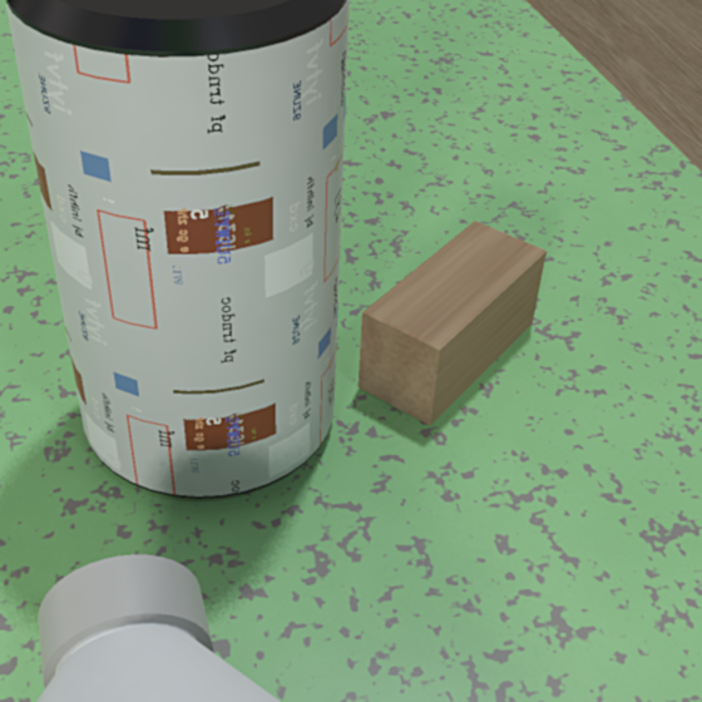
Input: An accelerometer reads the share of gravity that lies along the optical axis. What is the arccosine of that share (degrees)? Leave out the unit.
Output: 50
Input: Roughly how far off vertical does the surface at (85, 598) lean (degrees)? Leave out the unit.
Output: 69
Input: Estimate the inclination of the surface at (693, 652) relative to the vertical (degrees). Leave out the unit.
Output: 90
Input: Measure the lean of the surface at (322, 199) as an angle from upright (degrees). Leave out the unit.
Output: 0
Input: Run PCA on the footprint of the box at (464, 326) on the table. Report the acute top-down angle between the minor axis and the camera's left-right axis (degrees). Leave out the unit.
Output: 35
